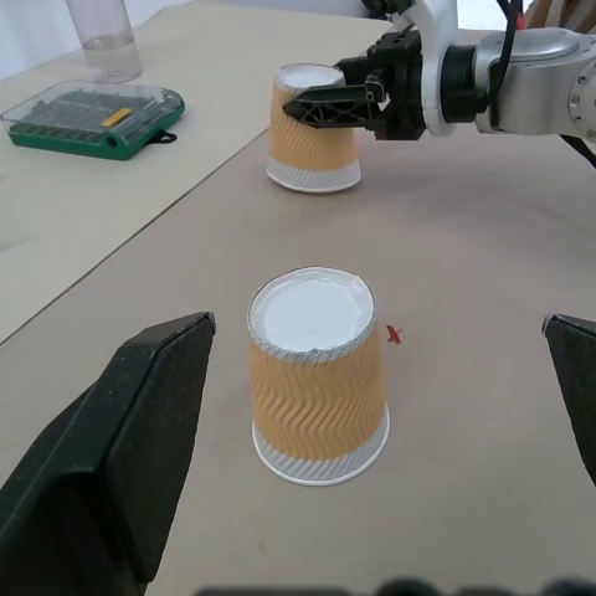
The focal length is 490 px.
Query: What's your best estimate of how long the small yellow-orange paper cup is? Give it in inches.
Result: 3.9 in
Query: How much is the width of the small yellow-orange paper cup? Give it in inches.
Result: 2.2 in
